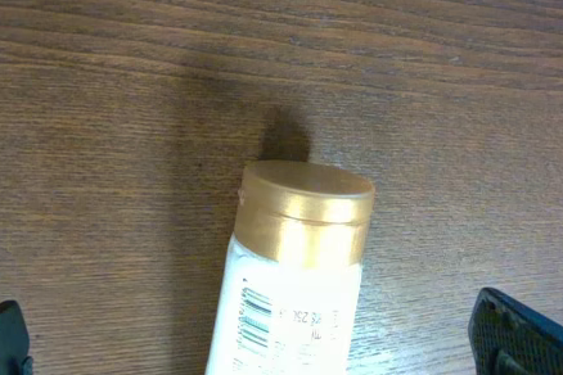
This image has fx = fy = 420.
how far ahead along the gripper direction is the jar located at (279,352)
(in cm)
3.3 centimetres
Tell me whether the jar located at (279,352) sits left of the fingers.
no
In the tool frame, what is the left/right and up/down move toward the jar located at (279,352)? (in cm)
1.5 centimetres to the right and 4.8 centimetres down
